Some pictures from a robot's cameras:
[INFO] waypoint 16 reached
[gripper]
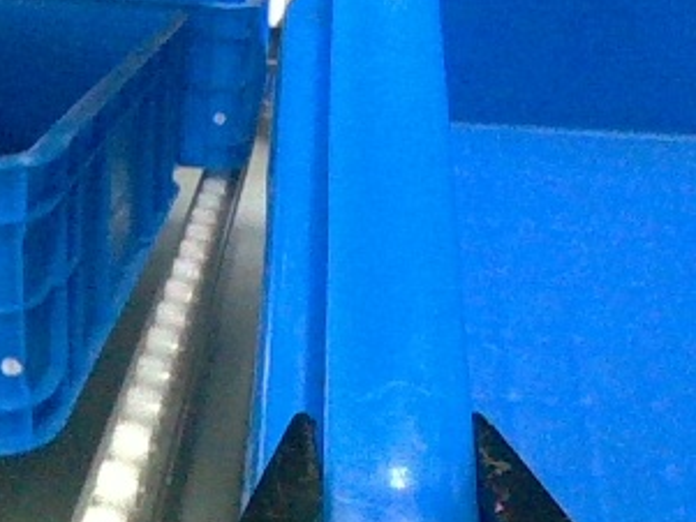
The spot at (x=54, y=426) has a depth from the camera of 19.3 inches.
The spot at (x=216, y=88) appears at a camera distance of 33.0 inches.
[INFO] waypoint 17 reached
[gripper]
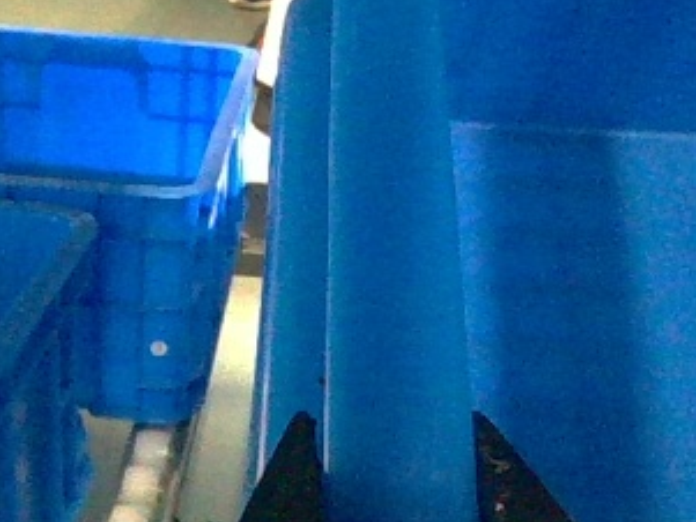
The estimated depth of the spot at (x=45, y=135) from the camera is 36.8 inches.
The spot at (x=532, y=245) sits 11.5 inches from the camera.
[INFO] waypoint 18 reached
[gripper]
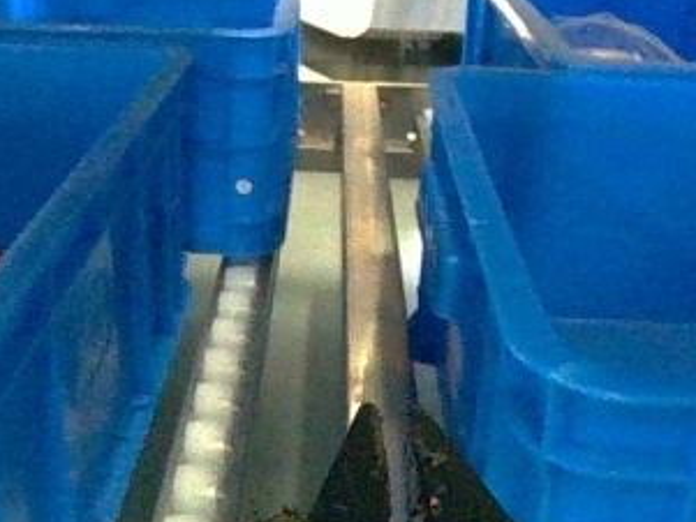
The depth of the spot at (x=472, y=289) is 12.8 inches.
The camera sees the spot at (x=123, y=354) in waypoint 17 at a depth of 23.1 inches.
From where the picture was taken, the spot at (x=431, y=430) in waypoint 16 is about 3.4 inches away.
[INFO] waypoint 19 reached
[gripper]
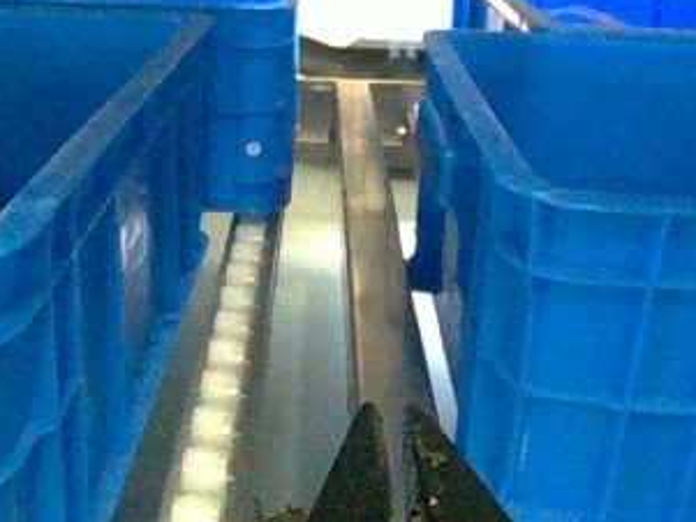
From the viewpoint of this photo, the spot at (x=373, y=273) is 24.4 inches away.
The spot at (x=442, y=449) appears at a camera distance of 3.7 inches.
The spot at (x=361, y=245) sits 26.0 inches from the camera.
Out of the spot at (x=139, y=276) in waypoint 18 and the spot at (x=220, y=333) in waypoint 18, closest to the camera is the spot at (x=139, y=276) in waypoint 18.
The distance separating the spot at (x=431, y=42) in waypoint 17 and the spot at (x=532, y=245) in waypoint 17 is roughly 7.2 inches.
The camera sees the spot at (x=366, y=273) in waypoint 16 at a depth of 3.9 inches.
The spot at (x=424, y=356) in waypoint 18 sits 21.5 inches from the camera.
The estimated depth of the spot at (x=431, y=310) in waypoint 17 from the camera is 3.8 inches.
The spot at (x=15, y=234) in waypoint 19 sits 10.0 inches from the camera.
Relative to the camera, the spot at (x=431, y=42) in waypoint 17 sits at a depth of 4.6 inches.
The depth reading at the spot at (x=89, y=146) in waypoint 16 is 19.5 inches.
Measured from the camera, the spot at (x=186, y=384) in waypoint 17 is 24.0 inches away.
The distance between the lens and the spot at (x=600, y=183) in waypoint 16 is 12.3 inches.
